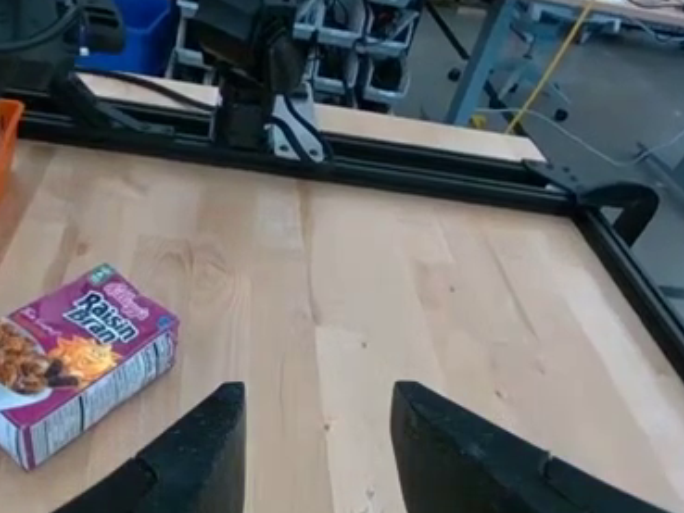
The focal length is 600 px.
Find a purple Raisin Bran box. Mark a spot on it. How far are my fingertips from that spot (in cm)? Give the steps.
Where the fingertips would meet: at (317, 404), depth: about 10.9 cm
Purple Raisin Bran box: at (43, 371), depth: about 32.2 cm
Ahead = object depth - fingertip depth = 32.2 - 10.9 = 21.3 cm
Right of the fingertips: about -12.7 cm
Down from the fingertips: about 1.8 cm
Straight-line distance = sqrt(ahead^2 + right^2 + down^2) = sqrt(21.3^2 + (-12.7)^2 + 1.8^2) = 24.9 cm
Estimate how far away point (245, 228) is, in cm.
52.5
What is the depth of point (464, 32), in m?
3.499
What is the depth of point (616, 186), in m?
0.615
